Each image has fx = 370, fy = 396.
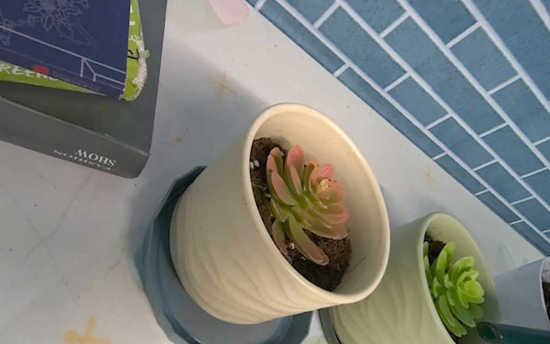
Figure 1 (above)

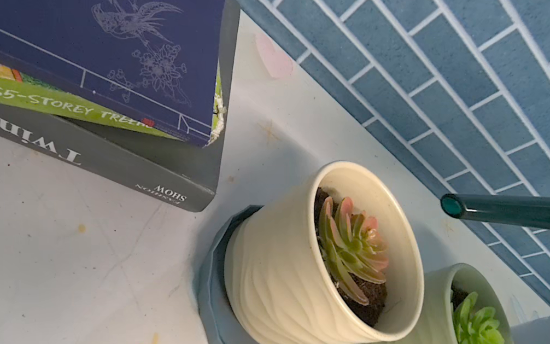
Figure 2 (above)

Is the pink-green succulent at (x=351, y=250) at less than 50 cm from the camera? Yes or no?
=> Yes.
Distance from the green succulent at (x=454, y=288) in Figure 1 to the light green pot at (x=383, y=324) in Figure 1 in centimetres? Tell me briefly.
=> Around 5.4 cm, point to point.
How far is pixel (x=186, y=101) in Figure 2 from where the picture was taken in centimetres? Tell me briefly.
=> 20.4 cm, roughly.
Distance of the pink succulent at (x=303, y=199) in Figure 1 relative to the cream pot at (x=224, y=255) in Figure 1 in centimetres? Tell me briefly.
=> approx 5.2 cm
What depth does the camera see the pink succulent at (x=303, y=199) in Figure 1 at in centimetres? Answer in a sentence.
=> The camera is 19.8 cm from the pink succulent at (x=303, y=199) in Figure 1.
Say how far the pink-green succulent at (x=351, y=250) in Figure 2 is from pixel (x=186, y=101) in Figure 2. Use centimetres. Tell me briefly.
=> About 12.6 cm, straight-line.
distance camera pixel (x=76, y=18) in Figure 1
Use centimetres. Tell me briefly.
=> It's 17.0 cm away.
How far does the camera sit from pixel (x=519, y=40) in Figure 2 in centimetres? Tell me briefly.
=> It's about 40.5 cm away.
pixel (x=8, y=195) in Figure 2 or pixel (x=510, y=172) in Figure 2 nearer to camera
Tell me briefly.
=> Pixel (x=8, y=195) in Figure 2, by the look of it.
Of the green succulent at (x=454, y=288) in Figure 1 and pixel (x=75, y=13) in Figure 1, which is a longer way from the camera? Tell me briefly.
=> That's the green succulent at (x=454, y=288) in Figure 1.
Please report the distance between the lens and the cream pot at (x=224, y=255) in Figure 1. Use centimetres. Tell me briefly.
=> I'd estimate 17.9 cm.
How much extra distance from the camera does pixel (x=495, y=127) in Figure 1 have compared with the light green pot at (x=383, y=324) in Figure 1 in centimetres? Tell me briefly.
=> Something like 26.0 cm.
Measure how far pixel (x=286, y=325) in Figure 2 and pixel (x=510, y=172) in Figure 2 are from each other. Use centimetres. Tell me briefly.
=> About 44.7 cm apart.
